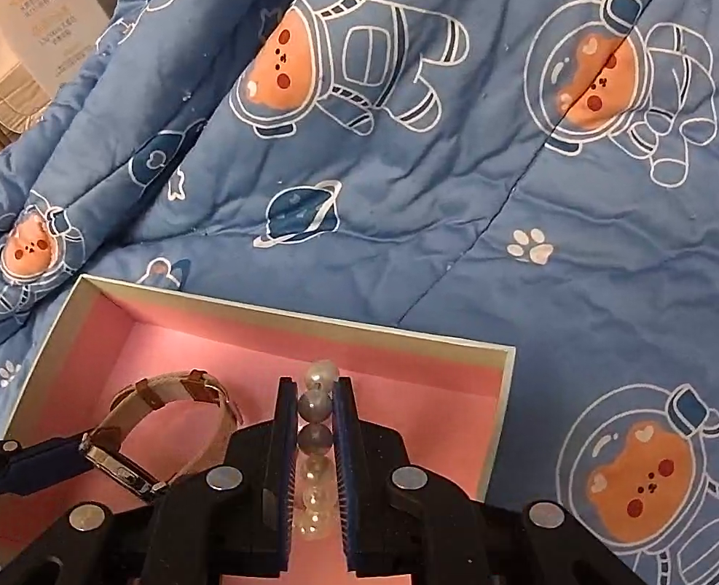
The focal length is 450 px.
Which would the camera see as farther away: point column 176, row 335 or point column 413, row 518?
point column 176, row 335
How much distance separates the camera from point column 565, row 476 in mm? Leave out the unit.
146
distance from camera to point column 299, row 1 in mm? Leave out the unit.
168
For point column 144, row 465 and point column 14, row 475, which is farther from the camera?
point column 144, row 465
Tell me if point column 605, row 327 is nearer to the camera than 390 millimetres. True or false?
true
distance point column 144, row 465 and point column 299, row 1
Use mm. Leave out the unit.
228
